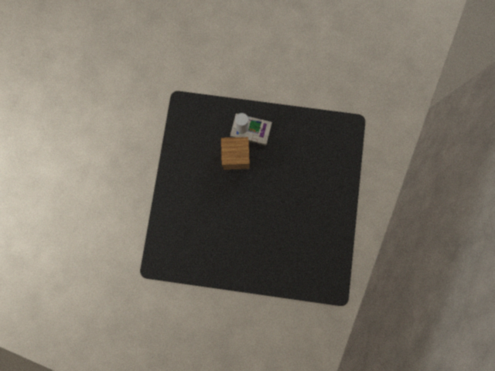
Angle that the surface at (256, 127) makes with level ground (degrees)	0 degrees
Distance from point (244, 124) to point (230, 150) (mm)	53 mm
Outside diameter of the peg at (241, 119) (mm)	23 mm
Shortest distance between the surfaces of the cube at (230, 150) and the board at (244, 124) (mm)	5 mm
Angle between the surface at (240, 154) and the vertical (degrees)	90 degrees
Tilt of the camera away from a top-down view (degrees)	8 degrees
